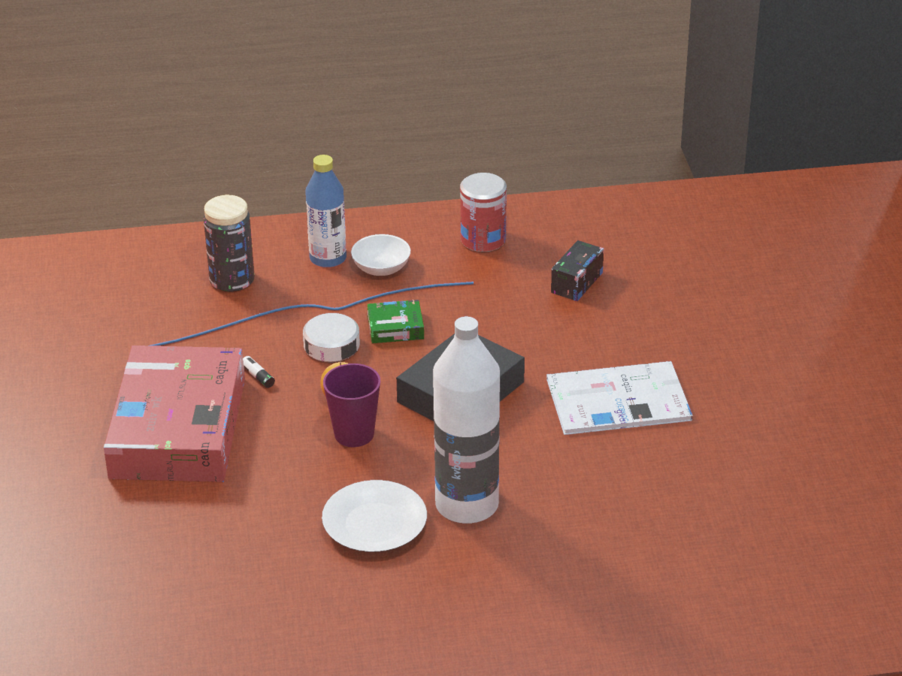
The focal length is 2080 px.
The scene depth at the battery seen at (258, 372) is 3.09 m.
Looking at the can seen at (483, 212) and point (328, 560), the camera sits closer to point (328, 560).
The vector from the battery seen at (258, 372) to the jar seen at (228, 243) has a length of 0.24 m.
From the lens, the jar seen at (228, 243) is about 3.22 m away.
